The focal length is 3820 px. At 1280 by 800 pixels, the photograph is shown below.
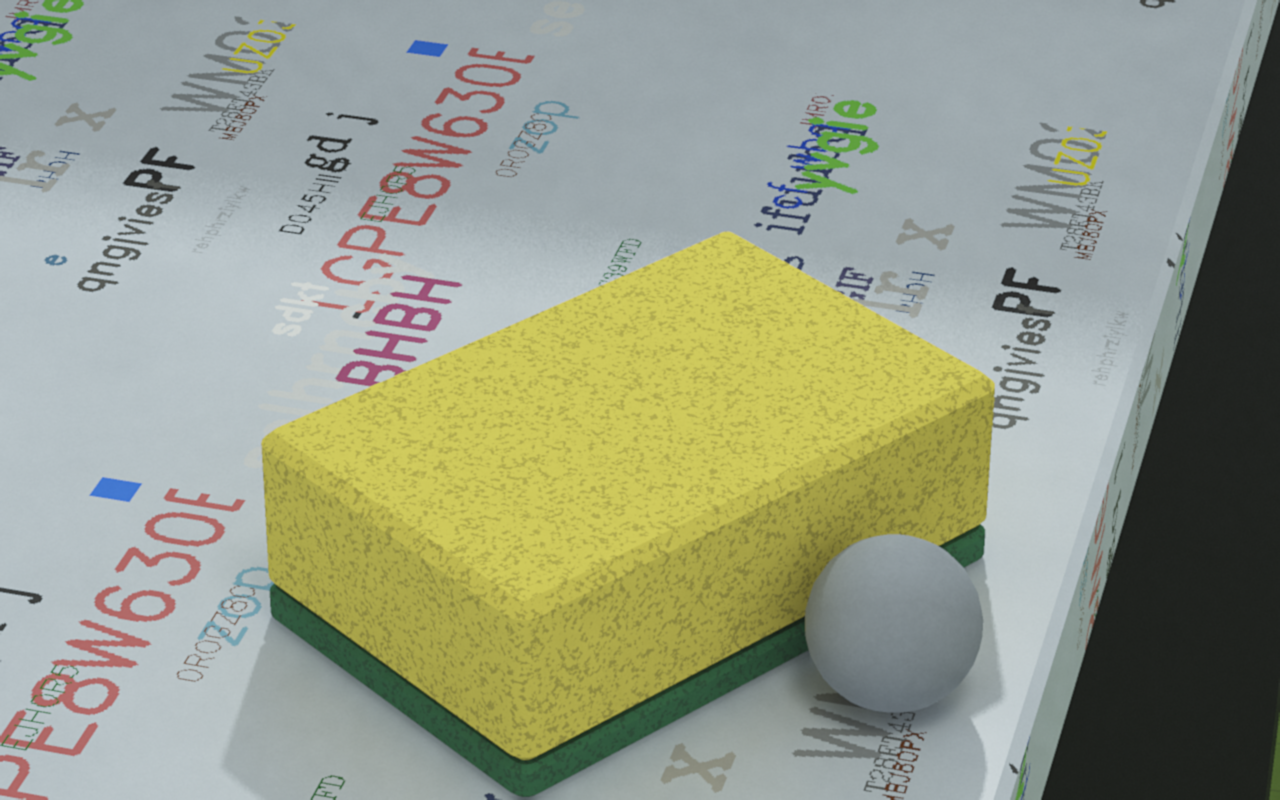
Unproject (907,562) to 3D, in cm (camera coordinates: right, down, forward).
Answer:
(3.9, 2.4, 56.1)

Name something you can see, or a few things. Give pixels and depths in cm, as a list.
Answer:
- ball (893, 623): 55.7 cm

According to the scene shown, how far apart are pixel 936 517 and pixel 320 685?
9.9 centimetres

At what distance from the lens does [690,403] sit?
0.582 meters

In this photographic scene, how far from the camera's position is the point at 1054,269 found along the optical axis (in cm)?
68.5

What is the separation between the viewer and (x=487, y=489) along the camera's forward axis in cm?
56.2

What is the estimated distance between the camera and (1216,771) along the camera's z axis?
1113 mm

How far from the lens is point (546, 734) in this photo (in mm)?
550

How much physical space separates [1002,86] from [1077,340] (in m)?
0.095

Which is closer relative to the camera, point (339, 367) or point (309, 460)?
point (309, 460)

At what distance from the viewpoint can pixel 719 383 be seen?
23.12 inches

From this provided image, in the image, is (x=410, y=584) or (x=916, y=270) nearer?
(x=410, y=584)

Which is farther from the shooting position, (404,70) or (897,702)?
(404,70)

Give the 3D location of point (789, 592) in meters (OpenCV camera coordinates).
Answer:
(0.023, 0.029, 0.576)

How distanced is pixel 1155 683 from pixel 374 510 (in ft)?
1.901

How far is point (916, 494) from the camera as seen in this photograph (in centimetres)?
58.7

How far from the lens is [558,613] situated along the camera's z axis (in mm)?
541

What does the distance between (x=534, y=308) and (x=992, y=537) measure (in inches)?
4.07
